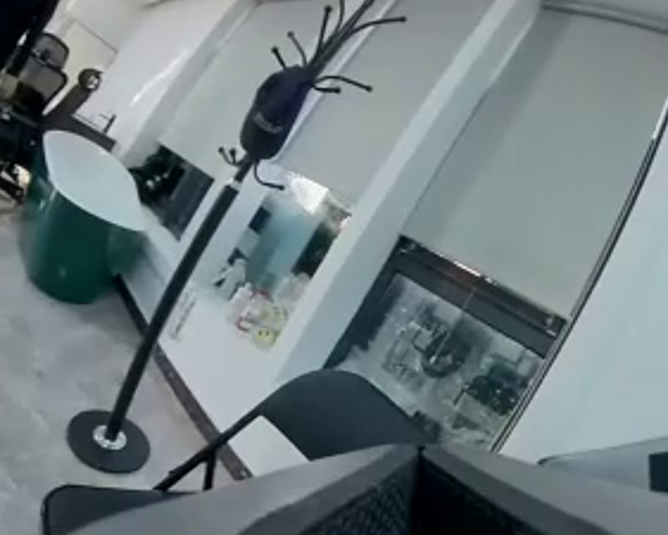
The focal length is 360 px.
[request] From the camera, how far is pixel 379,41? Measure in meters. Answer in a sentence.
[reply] The camera depth at pixel 379,41 is 1.9m.
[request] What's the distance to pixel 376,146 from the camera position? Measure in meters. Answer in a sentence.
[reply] Judging by eye, pixel 376,146 is 1.6m from the camera.
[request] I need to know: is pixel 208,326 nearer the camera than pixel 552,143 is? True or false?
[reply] False
